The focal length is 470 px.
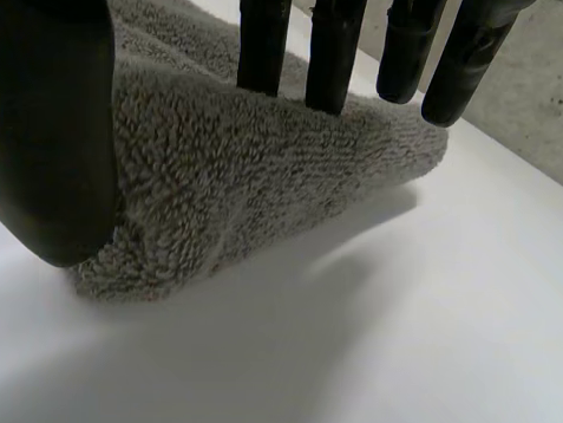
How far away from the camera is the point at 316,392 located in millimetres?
233

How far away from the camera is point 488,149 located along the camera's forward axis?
0.557m

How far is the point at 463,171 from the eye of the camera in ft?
1.528

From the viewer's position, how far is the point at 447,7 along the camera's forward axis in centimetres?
62.3

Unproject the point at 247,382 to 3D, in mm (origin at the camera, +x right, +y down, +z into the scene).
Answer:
(-17, 82, 221)

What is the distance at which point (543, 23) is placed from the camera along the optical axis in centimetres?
56.7

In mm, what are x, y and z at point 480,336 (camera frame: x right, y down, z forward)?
(131, 82, 308)

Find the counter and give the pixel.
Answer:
[419,356]

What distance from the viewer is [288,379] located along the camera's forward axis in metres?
0.232

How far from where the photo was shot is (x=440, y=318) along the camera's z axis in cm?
30.4

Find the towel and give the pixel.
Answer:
(242, 167)

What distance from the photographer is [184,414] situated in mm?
199

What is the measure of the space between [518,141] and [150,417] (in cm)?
57.5
